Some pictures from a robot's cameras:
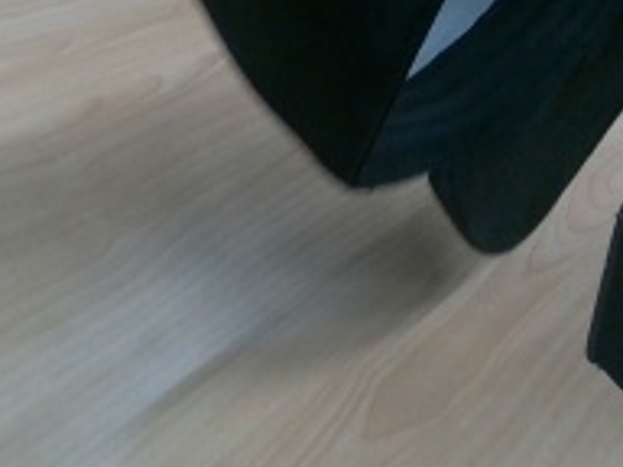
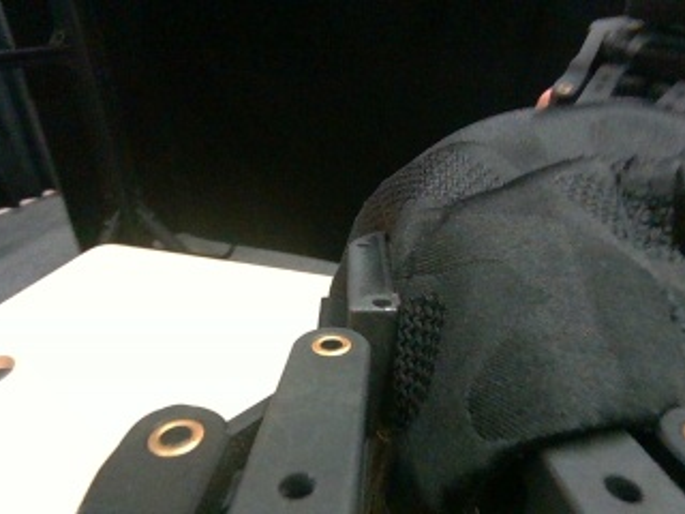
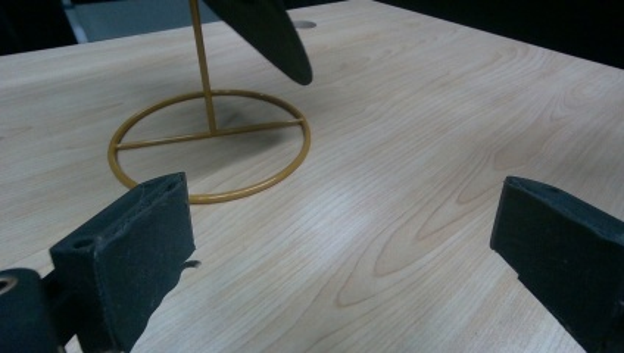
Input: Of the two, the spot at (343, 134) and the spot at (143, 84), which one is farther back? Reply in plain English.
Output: Of the spot at (343, 134) and the spot at (143, 84), the one farther from the camera is the spot at (143, 84).
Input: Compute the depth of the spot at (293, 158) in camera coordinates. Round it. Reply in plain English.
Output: In camera coordinates, the spot at (293, 158) has a depth of 10in.
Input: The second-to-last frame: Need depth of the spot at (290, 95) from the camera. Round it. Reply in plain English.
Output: From where the picture was taken, the spot at (290, 95) is about 42in away.
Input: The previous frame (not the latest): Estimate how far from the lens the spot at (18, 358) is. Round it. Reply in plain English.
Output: Measured from the camera, the spot at (18, 358) is 18in away.
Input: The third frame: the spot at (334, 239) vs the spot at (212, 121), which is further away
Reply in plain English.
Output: Comparing the spot at (334, 239) with the spot at (212, 121), the object at greater depth is the spot at (212, 121).
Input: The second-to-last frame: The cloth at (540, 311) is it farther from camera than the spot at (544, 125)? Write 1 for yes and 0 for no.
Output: 0
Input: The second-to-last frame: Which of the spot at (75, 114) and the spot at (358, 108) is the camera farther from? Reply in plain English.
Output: Between the spot at (358, 108) and the spot at (75, 114), the one that lies farther from the camera is the spot at (75, 114).
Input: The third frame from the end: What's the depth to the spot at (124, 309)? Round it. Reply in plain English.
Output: The distance from the camera to the spot at (124, 309) comes out to 11in.
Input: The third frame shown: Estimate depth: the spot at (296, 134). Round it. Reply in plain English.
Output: The camera sees the spot at (296, 134) at a depth of 11in.
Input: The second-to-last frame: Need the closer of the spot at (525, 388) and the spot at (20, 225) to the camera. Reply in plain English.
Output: Measured from the camera, the closer of the spot at (525, 388) and the spot at (20, 225) is the spot at (525, 388).
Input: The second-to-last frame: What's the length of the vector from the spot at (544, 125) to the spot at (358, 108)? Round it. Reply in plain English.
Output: Taking depth into account, the spot at (544, 125) and the spot at (358, 108) are 38in apart.
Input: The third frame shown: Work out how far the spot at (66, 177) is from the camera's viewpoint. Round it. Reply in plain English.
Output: The distance between the lens and the spot at (66, 177) is 9in.
